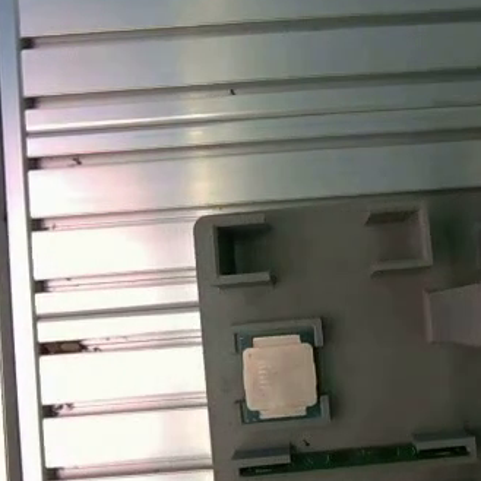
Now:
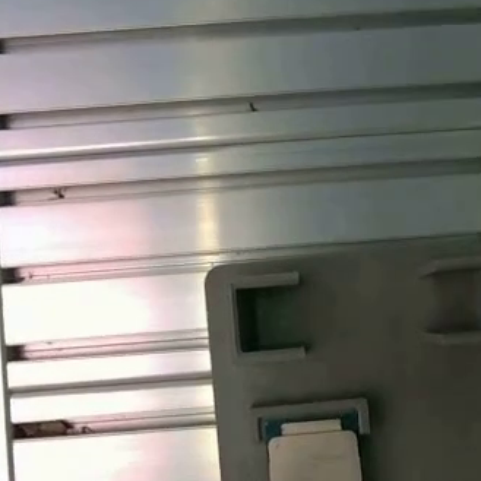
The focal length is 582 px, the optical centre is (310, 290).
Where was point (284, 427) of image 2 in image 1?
[255, 340]
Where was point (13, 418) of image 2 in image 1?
[40, 339]
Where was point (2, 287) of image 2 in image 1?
[31, 234]
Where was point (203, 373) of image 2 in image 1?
[192, 302]
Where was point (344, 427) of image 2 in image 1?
[302, 341]
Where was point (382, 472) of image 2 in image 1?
[334, 380]
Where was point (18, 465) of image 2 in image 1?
[43, 376]
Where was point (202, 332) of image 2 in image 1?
[191, 270]
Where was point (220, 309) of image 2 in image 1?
[204, 246]
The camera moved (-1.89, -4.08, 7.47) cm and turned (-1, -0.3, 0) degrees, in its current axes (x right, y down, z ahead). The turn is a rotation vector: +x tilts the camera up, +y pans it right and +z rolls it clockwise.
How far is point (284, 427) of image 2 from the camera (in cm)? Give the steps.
Match in image 1: (255, 340)
Lens distortion: small
Corrected for the turn = (255, 340) rotated by (1, 0.3, 0) degrees = (258, 330)
Disparity in y = 330 - 427 = -97 px
Pixels from centre = 330 - 290 = 40 px
Depth = (focal length · move down - pixels from centre · move ahead) / disparity = (582 · (-4.08) - 40 · 7.47) / (-97) = (-2374.56 - 298.8) / (-97) = -2673.36 / (-97) = 27.6 cm
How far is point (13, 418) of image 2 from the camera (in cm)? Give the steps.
Match in image 1: (40, 339)
Lens distortion: small
Corrected for the turn = (40, 339) rotated by (1, 0.3, 0) degrees = (44, 329)
Disparity in y = 329 - 418 = -89 px
Pixels from centre = 329 - 290 = 39 px
Depth = (focal length · move down - pixels from centre · move ahead) / disparity = (582 · (-4.08) - 39 · 7.47) / (-89) = (-2374.56 - 291.33) / (-89) = -2665.89 / (-89) = 30.0 cm
